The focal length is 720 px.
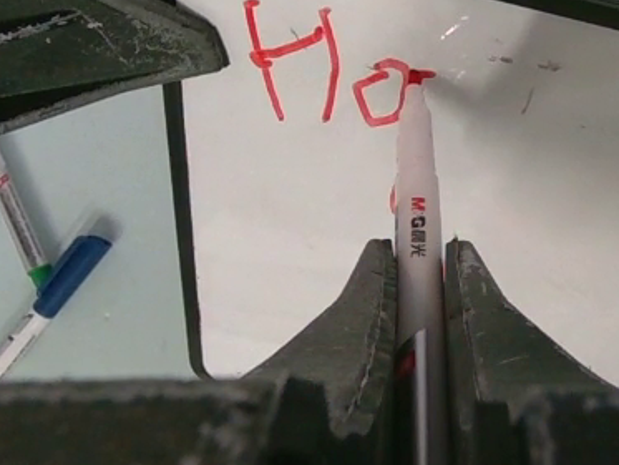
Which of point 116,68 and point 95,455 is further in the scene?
point 116,68

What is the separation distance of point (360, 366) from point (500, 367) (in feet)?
0.053

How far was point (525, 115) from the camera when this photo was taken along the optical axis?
0.178 meters

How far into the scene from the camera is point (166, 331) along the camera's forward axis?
1.147 feet

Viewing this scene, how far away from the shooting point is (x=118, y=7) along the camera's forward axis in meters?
0.184

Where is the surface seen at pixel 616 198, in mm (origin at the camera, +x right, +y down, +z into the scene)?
(84, -9, 186)

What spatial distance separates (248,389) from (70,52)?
17.8 centimetres

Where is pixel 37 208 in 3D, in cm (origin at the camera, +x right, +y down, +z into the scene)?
(-12.7, -1.3, 36.6)

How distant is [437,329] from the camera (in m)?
0.101

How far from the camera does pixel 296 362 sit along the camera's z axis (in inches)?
3.37

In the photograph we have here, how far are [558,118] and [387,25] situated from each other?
0.050m

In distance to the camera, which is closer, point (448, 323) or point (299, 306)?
point (448, 323)

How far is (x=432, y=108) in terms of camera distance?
0.186m

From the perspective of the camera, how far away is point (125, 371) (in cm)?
35.2

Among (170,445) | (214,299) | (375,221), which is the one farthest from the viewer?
(214,299)

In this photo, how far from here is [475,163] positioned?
0.635 feet

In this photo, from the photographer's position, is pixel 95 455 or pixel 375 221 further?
pixel 375 221

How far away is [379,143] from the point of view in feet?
0.657

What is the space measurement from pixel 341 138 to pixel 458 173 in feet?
0.114

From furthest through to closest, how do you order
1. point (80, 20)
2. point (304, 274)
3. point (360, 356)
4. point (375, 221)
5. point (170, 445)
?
point (304, 274) > point (375, 221) > point (80, 20) > point (360, 356) > point (170, 445)

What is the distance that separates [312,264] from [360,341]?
15.3 cm

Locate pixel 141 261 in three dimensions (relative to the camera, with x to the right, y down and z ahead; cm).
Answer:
(-7.7, 1.3, 35.5)

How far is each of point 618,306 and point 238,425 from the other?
0.667 feet
